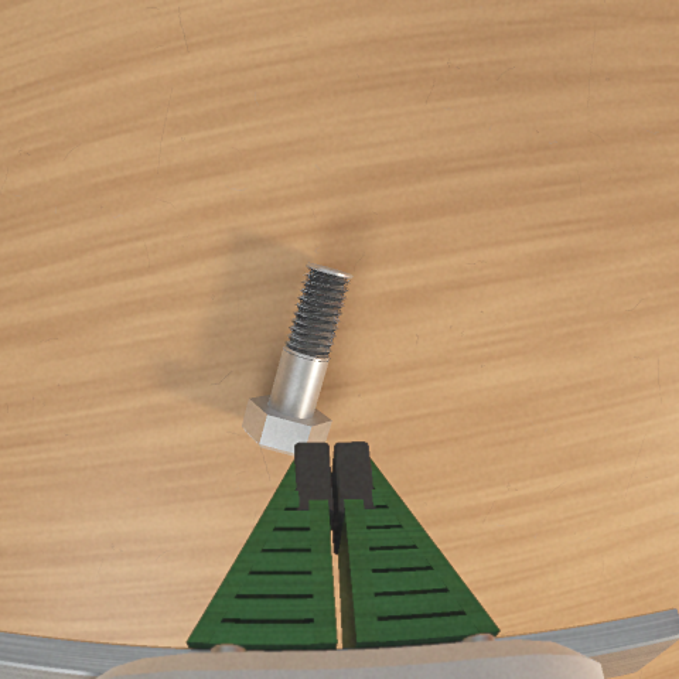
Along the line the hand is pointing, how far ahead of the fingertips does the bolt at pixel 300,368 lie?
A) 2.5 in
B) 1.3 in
A
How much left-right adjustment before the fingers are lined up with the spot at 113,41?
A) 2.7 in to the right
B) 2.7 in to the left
B
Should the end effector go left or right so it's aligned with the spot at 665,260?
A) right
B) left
A
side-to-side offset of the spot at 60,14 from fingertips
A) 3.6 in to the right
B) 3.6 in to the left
B
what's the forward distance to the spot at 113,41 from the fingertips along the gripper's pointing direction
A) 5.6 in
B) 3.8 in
A
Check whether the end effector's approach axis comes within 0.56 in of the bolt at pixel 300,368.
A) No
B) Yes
A
